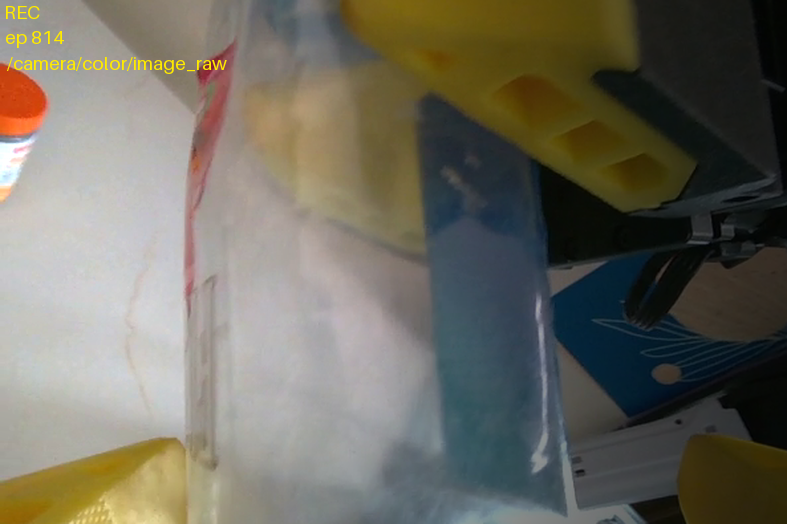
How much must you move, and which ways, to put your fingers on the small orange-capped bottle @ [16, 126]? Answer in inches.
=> 11.2 in to the left, 0.3 in up, 11.5 in forward
